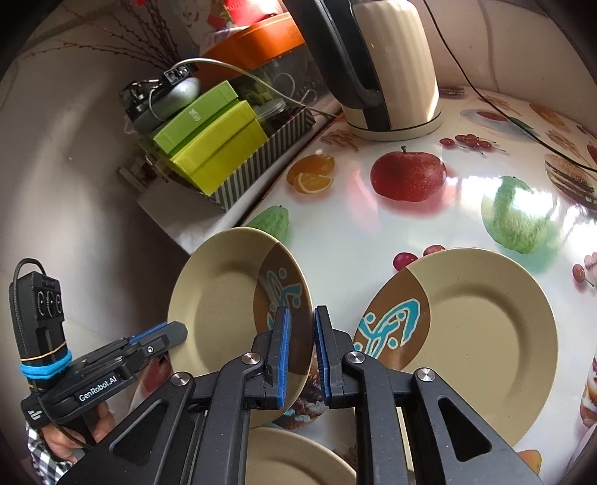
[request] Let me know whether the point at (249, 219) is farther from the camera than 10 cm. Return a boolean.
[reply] True
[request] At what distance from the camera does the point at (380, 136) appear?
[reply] 24.8 cm
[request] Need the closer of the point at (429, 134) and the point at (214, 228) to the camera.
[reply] The point at (429, 134)
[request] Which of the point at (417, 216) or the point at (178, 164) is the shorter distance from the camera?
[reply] The point at (417, 216)
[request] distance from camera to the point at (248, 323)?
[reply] 15.1 cm
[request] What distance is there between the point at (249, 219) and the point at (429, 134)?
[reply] 25.8 cm
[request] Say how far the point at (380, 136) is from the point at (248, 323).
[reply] 25.7 cm
